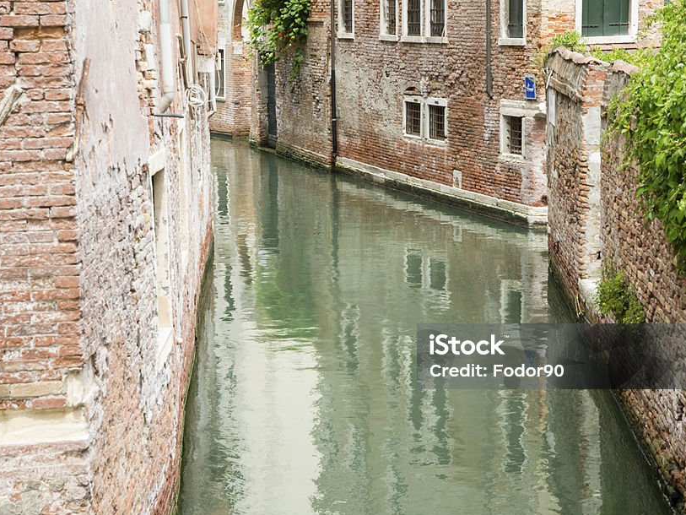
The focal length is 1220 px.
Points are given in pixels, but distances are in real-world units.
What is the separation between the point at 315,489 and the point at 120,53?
3378 millimetres

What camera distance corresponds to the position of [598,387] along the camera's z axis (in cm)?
997

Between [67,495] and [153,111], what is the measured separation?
10.2 feet

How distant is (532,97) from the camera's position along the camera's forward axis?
1780 cm

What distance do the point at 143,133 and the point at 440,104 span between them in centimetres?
1494

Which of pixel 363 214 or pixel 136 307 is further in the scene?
pixel 363 214

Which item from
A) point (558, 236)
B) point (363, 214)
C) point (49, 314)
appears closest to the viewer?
point (49, 314)

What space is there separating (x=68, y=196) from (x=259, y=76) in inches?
1076

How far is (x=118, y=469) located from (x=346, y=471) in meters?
3.06

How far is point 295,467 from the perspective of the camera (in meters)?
8.31

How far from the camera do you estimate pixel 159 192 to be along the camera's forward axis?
26.3 feet

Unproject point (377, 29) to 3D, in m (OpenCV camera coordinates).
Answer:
(0.67, -4.42, 23.58)

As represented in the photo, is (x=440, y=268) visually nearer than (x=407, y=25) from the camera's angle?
Yes

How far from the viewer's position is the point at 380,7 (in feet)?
76.3

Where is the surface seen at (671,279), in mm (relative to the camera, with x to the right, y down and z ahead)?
(2078, 142, 7721)

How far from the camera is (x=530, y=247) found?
52.9 ft

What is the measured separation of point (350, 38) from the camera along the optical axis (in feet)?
82.4

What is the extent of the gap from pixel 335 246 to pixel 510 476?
8.71 metres

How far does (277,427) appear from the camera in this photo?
9.19 meters

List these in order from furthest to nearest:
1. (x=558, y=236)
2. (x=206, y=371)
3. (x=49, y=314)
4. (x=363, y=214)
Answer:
(x=363, y=214)
(x=558, y=236)
(x=206, y=371)
(x=49, y=314)

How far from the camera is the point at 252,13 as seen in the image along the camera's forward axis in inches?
1153

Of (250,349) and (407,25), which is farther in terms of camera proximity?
(407,25)

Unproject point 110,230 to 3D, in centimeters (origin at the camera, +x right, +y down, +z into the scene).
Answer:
(-103, -12, 537)
